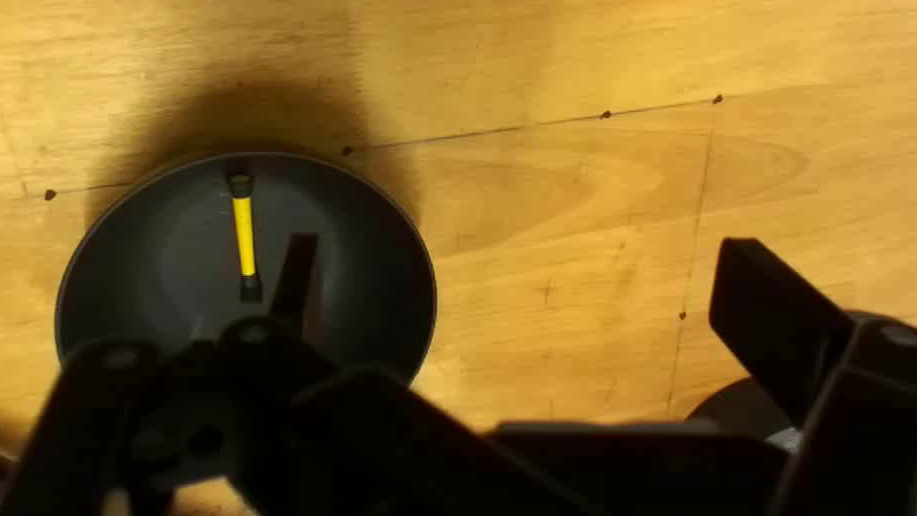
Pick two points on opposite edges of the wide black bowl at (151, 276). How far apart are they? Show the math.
Actual span ≈ 15.4 cm
Edge pixels: (77, 249), (432, 273)
Span in the image = √((432 - 77)² + (273 - 249)²) = 356 px
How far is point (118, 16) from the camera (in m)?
0.33
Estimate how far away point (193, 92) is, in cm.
34.8
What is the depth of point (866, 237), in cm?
48.8
